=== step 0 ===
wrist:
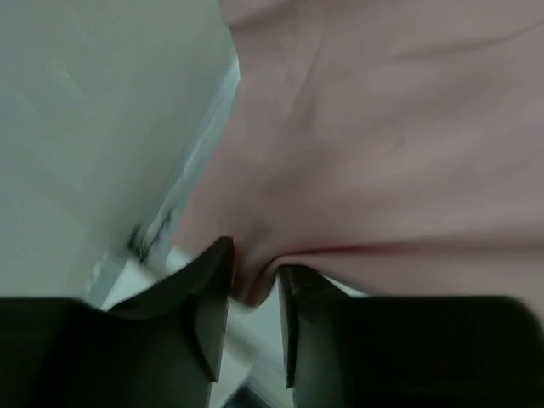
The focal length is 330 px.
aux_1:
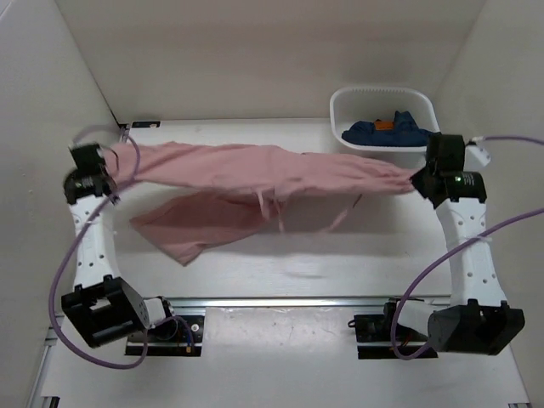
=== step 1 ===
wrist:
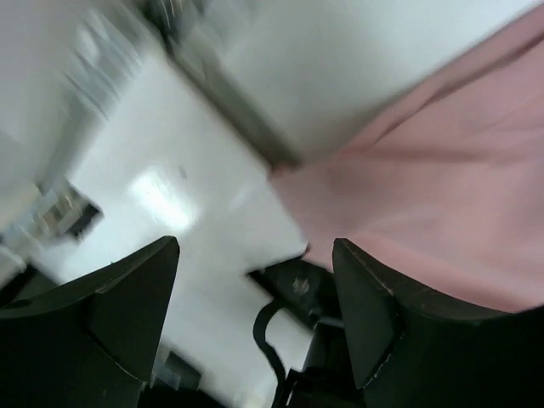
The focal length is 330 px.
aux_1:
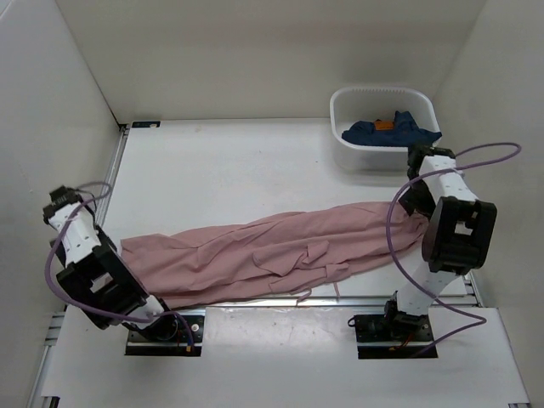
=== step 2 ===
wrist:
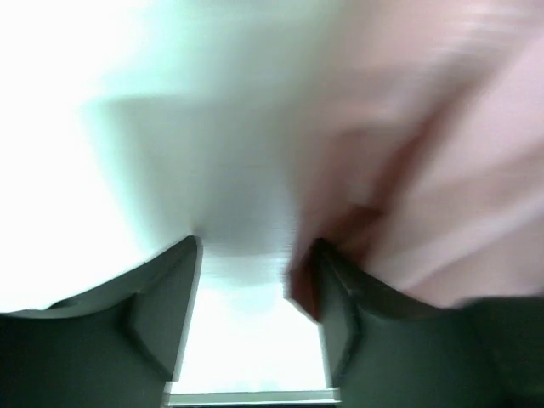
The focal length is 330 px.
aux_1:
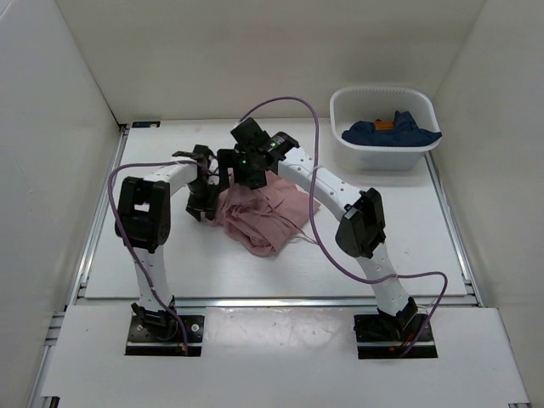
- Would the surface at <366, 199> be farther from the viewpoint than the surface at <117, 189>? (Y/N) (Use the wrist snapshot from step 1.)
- N
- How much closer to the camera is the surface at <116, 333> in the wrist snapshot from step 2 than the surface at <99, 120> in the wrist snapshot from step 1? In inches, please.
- 8.4 inches
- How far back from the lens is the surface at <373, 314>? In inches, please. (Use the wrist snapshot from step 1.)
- 3.6 inches
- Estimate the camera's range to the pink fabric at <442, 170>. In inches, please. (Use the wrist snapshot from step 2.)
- 4.6 inches
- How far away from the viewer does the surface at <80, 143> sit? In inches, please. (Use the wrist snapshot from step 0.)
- 10.1 inches
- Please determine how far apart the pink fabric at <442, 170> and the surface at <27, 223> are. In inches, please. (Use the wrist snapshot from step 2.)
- 6.8 inches
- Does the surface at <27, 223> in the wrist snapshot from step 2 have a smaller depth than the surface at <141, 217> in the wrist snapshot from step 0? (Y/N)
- Y
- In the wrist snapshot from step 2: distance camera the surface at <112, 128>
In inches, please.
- 4.3 inches
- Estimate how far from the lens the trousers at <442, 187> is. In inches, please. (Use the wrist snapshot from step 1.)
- 8.1 inches
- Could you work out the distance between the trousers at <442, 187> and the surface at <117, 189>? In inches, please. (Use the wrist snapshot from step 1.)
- 11.3 inches
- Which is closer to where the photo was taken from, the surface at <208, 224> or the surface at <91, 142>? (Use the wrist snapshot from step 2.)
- the surface at <91, 142>
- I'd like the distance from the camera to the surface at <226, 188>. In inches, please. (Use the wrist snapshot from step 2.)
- 5.1 inches
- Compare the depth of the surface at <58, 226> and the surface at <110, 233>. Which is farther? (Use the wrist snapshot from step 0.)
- the surface at <110, 233>
